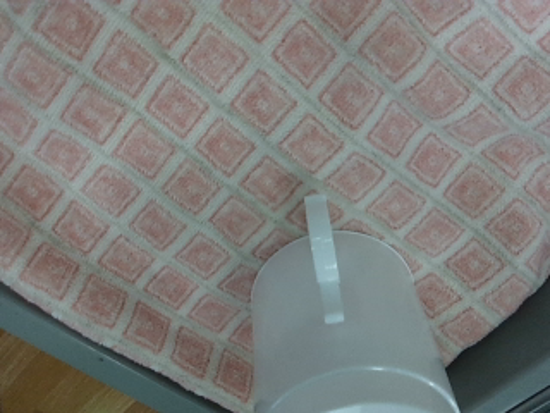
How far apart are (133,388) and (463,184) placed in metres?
0.160

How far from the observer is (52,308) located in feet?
0.666

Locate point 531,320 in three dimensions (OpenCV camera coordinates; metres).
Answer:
(0.107, 0.050, 0.229)

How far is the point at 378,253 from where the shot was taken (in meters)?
0.210

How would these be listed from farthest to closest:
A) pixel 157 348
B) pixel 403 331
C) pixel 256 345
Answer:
pixel 157 348, pixel 256 345, pixel 403 331

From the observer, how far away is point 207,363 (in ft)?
0.750

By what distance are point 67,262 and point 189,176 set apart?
0.060 metres

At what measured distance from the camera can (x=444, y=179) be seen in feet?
0.680

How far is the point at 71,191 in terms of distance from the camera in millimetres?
208

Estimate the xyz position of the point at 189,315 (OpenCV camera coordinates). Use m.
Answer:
(-0.041, 0.049, 0.232)

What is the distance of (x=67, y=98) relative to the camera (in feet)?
0.620

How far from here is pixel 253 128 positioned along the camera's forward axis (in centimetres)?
19.1

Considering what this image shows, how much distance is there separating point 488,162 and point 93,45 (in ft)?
0.499

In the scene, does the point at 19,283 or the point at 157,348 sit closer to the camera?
the point at 19,283

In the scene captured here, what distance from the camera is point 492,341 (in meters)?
0.238

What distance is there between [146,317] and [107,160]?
0.068m

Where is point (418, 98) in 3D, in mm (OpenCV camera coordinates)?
(48, -38, 188)

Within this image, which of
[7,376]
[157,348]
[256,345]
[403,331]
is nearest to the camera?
[403,331]

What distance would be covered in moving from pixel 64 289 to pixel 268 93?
10.8 centimetres

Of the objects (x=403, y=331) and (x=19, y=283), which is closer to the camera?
(x=403, y=331)

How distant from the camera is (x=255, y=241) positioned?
0.213 m

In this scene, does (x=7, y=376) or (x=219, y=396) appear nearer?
(x=219, y=396)
